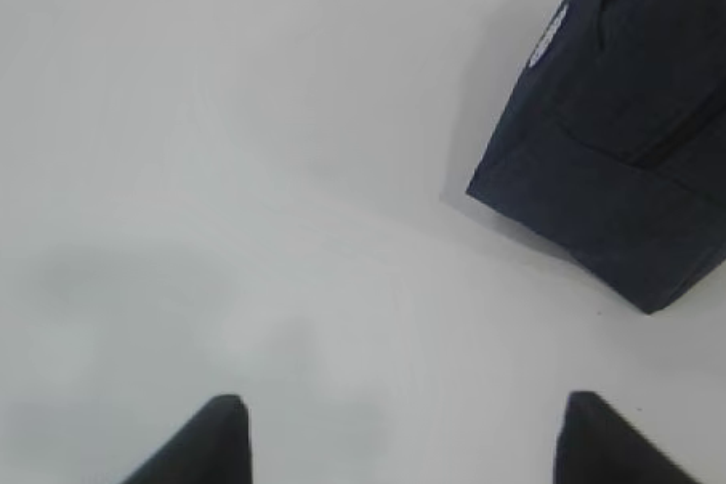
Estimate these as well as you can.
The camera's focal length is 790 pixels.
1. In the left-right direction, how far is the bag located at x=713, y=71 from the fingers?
Right by 11.7 cm.
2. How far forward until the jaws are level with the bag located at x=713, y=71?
Approximately 19.7 cm.
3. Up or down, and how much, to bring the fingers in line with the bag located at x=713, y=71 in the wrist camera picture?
Up by 2.6 cm.
